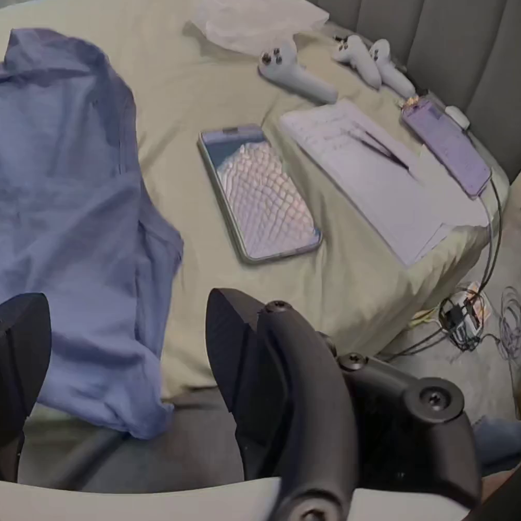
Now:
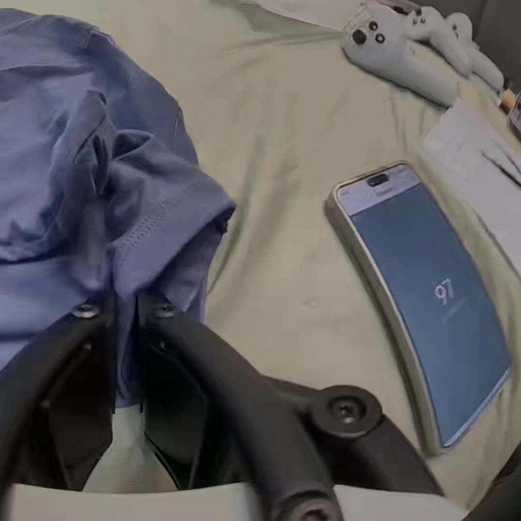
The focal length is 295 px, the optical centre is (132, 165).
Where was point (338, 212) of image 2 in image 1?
[201, 144]
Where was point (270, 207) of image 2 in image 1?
[165, 138]
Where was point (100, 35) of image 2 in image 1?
[102, 54]
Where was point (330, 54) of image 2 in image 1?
[248, 71]
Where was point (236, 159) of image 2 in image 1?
[156, 119]
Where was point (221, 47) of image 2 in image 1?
[173, 65]
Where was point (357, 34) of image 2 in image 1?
[265, 57]
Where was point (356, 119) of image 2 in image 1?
[238, 106]
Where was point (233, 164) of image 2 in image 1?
[154, 121]
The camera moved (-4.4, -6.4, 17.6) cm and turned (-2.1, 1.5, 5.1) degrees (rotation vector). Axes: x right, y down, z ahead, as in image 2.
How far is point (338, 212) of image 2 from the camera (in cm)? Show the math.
In image 1: (201, 144)
Lens distortion: too large to triangulate
Depth by eye: about 12.3 cm
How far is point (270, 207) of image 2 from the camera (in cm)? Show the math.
In image 1: (165, 138)
Lens distortion: too large to triangulate
Depth by eye: about 13.4 cm
